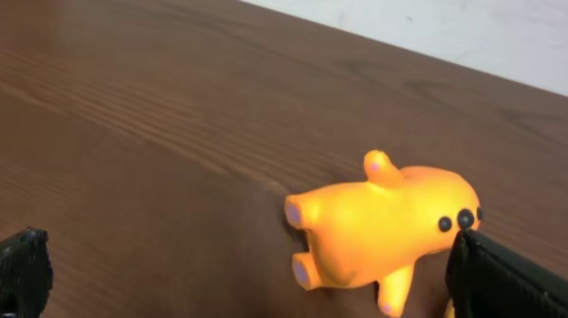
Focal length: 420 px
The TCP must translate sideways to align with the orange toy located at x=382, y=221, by 82 millimetres to the right.
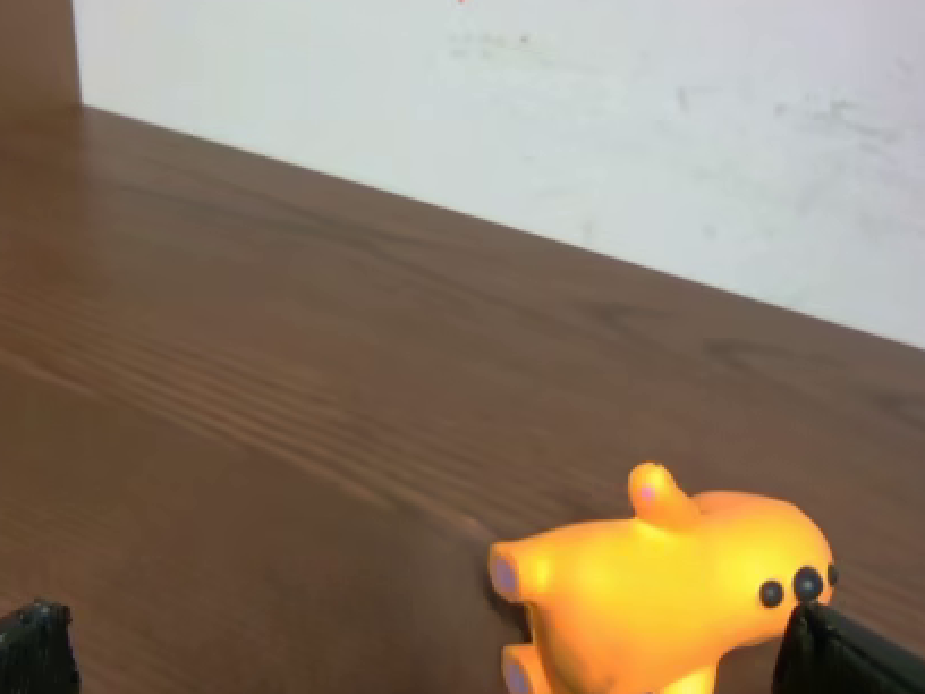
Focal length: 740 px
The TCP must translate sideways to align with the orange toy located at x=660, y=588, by 82 millimetres to the right.
